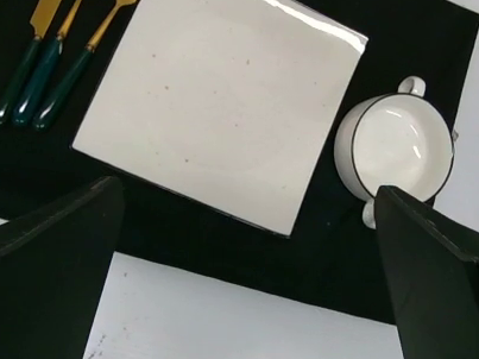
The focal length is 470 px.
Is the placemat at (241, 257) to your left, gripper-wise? Yes
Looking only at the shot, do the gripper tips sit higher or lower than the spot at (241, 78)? Lower
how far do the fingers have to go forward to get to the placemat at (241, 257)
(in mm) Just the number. 109
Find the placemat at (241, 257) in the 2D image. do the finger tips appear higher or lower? Higher
